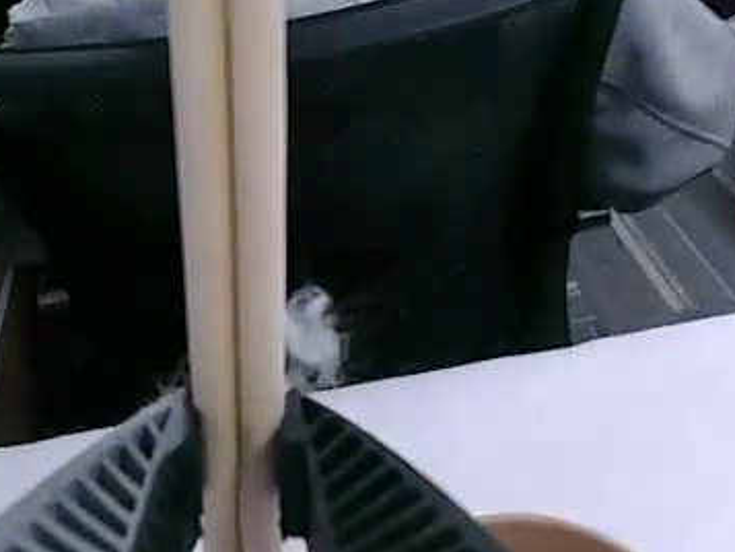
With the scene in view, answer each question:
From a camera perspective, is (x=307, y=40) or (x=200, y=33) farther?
(x=307, y=40)

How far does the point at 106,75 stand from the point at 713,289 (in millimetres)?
1268

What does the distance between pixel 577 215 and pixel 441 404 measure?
35.0 centimetres

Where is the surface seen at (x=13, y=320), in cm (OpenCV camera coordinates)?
(-46.2, 5.9, 117.8)

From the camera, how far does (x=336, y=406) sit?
0.50 metres

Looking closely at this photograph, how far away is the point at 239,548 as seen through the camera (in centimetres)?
13.6

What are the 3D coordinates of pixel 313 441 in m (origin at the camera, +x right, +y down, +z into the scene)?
(-0.007, 0.021, 0.118)

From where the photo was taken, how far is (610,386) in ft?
1.60

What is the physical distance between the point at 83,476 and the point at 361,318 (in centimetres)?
63.5

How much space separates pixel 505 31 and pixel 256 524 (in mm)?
497

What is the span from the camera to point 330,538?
0.331 ft

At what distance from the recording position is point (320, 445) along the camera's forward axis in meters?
0.12

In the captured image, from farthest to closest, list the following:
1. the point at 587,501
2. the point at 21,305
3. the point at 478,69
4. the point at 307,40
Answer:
the point at 21,305
the point at 478,69
the point at 307,40
the point at 587,501

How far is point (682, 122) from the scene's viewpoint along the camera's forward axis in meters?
0.72

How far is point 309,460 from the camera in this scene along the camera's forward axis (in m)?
0.11

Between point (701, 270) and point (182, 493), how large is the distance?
158.0 centimetres

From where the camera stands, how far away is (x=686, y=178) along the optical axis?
0.75m

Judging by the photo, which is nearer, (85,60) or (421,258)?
(85,60)

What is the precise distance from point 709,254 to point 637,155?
961 millimetres

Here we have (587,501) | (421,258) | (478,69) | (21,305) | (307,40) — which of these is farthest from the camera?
(21,305)

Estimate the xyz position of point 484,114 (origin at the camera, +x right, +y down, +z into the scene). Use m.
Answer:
(0.078, -0.109, 0.634)

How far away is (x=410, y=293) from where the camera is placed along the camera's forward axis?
742 mm
